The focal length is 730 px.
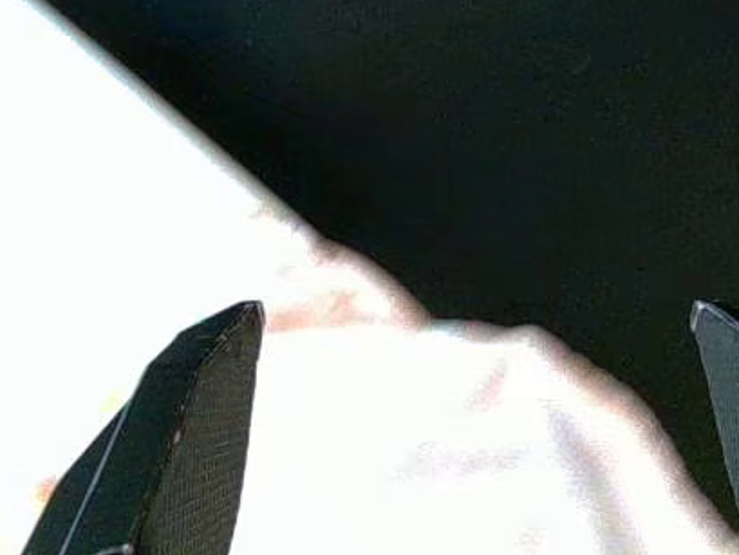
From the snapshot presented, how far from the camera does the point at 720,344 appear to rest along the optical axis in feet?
0.336

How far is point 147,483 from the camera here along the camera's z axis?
0.077 meters

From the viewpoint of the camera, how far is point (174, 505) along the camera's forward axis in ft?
0.258

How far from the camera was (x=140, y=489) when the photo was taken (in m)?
0.076
